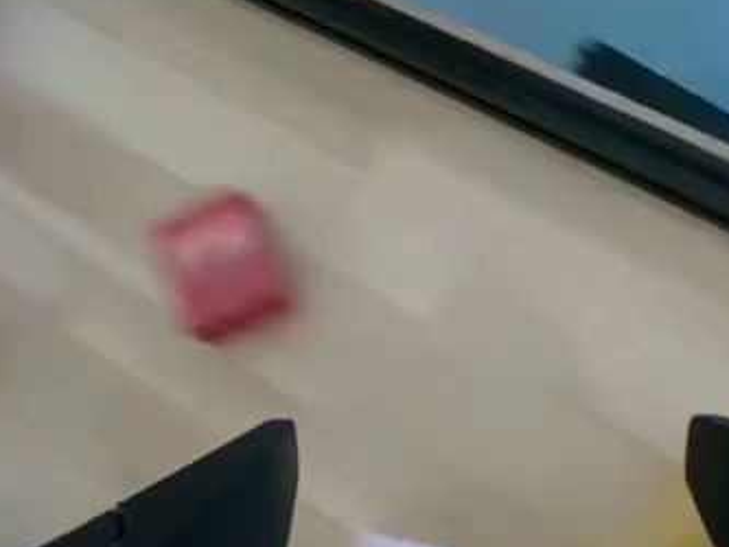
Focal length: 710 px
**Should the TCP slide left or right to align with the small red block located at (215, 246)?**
left

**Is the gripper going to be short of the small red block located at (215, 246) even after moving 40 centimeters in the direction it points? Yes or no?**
no

